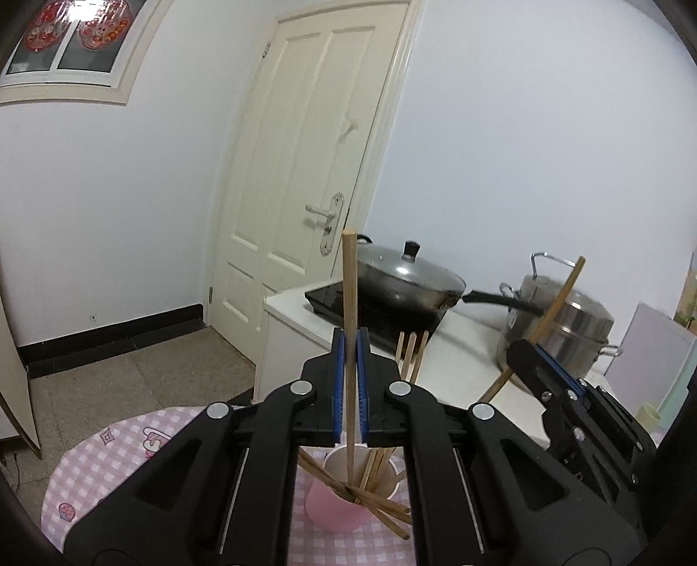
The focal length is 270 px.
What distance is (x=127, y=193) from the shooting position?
3.136ft

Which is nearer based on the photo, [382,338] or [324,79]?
[382,338]

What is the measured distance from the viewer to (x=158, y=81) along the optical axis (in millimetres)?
821

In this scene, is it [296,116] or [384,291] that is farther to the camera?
[296,116]

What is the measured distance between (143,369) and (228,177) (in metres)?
1.161

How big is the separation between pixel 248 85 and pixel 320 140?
0.720 m

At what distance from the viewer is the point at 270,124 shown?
117.1 centimetres

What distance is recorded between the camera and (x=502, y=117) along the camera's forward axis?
690 millimetres

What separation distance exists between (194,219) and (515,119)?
5.350 feet

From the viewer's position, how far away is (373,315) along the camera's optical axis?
58.1 cm

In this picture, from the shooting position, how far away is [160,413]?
0.280 metres

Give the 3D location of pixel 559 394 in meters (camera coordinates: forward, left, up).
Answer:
(0.087, -0.097, -0.059)

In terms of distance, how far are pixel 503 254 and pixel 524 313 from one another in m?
0.318

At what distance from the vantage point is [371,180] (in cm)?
94.7

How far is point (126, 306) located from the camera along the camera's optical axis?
1.121 m

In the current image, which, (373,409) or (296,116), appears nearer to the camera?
(373,409)

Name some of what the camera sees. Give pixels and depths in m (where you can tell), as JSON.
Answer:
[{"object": "pink cup", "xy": [331, 514]}, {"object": "slanted chopstick", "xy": [562, 296]}, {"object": "pink checked cloth", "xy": [131, 444]}, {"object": "cream door", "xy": [305, 153], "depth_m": 1.085}, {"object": "pale wooden chopstick", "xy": [349, 288]}]

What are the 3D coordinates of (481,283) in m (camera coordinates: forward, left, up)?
(0.809, -0.426, -0.048)
